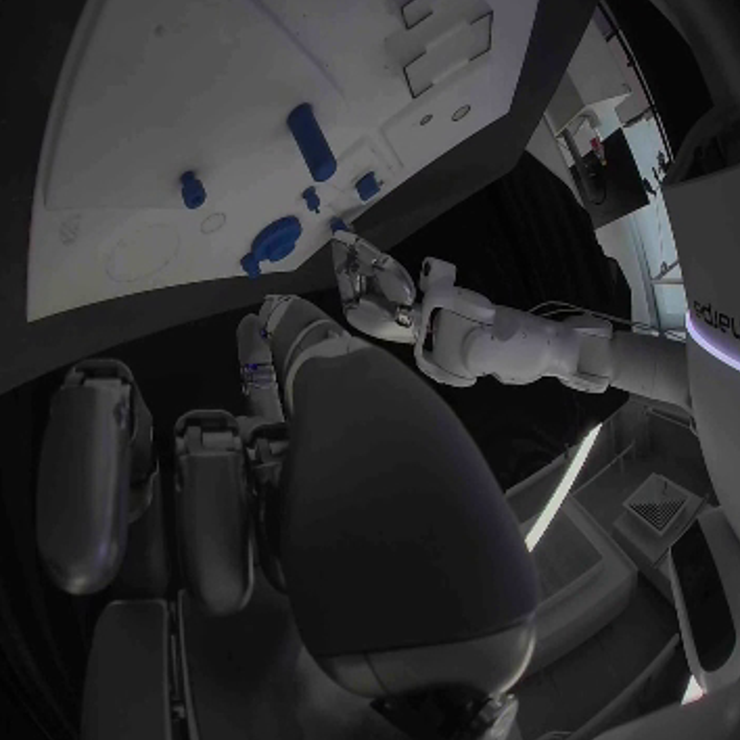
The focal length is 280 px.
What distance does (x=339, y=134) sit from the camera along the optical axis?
20.4 cm

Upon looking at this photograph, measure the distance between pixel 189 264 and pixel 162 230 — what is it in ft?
0.235

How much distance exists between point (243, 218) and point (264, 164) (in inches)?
3.25

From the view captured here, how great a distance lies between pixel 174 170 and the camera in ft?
0.374

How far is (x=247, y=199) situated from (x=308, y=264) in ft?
0.981

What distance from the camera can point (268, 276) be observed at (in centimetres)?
43.3

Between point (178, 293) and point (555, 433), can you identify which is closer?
point (178, 293)

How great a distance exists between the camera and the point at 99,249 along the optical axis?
126 millimetres

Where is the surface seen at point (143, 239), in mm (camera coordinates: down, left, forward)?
(-82, 164, 155)

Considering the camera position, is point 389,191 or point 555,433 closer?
point 389,191

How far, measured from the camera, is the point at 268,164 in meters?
0.166

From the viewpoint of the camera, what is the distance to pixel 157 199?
0.121 meters

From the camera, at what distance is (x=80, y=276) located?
0.417 feet

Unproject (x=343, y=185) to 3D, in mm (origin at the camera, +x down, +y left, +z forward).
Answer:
(-159, 23, 278)

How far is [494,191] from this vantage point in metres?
1.156

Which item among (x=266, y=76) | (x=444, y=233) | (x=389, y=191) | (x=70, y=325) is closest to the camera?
(x=266, y=76)

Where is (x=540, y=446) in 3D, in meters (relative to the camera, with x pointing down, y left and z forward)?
(0.280, -0.834, 1.229)

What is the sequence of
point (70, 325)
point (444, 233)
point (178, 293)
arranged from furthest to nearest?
point (444, 233) > point (178, 293) > point (70, 325)

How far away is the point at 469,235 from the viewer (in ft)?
3.815

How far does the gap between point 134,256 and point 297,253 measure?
27.0cm

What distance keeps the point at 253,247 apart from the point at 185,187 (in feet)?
0.555

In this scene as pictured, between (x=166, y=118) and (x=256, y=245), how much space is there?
20.4 centimetres

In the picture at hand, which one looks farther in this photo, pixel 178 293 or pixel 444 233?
pixel 444 233
